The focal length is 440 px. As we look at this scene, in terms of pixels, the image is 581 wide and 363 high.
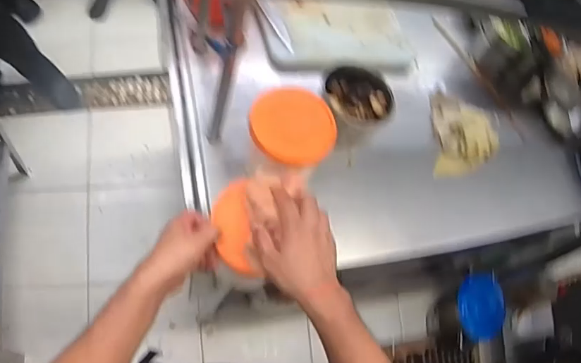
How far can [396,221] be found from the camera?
2.939ft

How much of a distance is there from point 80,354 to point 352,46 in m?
0.839

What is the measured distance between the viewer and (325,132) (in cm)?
70.5

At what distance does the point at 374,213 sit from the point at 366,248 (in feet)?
0.236

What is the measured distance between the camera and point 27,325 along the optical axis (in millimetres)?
1203

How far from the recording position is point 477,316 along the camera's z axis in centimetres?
155.7

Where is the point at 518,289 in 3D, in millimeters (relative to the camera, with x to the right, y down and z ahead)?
(1048, 447, 1688)

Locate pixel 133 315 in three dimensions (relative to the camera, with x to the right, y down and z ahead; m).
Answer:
(-0.175, 0.157, 0.460)

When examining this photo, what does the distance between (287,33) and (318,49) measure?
8.6 centimetres

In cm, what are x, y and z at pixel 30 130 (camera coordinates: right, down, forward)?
(-109.9, -23.1, 160.9)

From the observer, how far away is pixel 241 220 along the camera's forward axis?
608 mm

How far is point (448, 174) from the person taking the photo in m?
0.945

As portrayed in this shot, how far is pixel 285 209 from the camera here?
1.920ft

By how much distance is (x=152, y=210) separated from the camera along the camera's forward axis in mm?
1560

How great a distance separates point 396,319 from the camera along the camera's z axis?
5.574ft

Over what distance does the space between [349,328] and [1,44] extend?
2.001m
